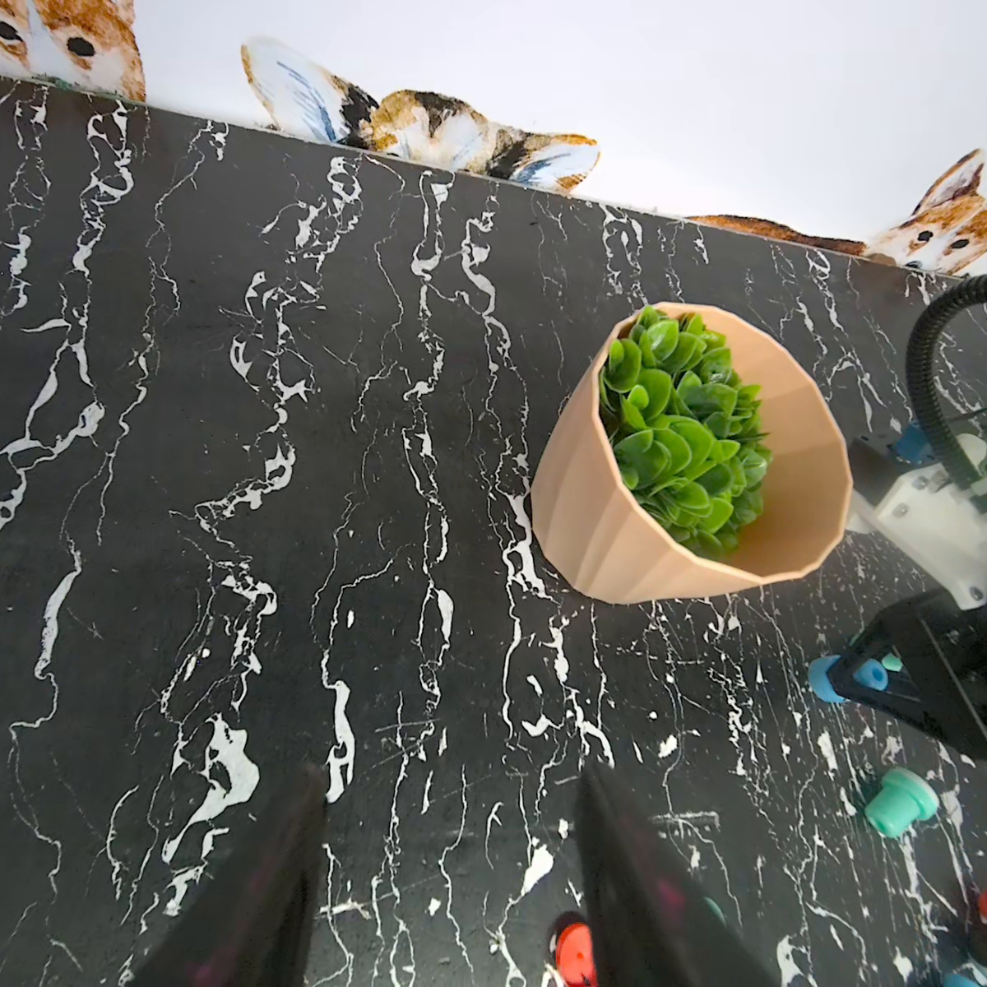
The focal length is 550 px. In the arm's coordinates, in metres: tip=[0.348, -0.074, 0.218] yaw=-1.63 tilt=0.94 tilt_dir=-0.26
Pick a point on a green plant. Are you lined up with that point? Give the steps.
Green plant: pixel (679, 413)
Spot straight below the gripper: (350, 773)
Offset right in the image ≈ 0.120 m
Offset up in the image ≈ 0.133 m
Image right, in the arm's axes = (cos(yaw), sin(yaw)) = (cos(-1.63), sin(-1.63)) = (-0.059, -0.998)
Image up, in the arm's axes = (-sin(yaw), cos(yaw)) = (0.998, -0.059)
Move = offset right · image right + offset up · image up = 0.120 · (-0.059, -0.998) + 0.133 · (0.998, -0.059) = (0.126, -0.128) m
Goal = tip + move = (0.348, -0.074) + (0.126, -0.128) = (0.474, -0.202) m
Length of the move = √(0.126² + (-0.128)²) = 0.180 m
Lined up (within 0.02 m)? 0.180 ≥ 0.02, so no
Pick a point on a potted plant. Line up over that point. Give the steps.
Potted plant: pixel (641, 539)
Spot straight below the gripper: (350, 773)
Offset right in the image ≈ 0.105 m
Offset up in the image ≈ 0.084 m
Image right, in the arm's axes = (cos(yaw), sin(yaw)) = (cos(-1.63), sin(-1.63)) = (-0.059, -0.998)
Image up, in the arm's axes = (-sin(yaw), cos(yaw)) = (0.998, -0.059)
Move = offset right · image right + offset up · image up = 0.105 · (-0.059, -0.998) + 0.084 · (0.998, -0.059) = (0.078, -0.110) m
Goal = tip + move = (0.348, -0.074) + (0.078, -0.110) = (0.426, -0.184) m
Length of the move = √(0.078² + (-0.110)²) = 0.135 m
Lined up before moving (within 0.02 m)? 0.135 ≥ 0.02, so no
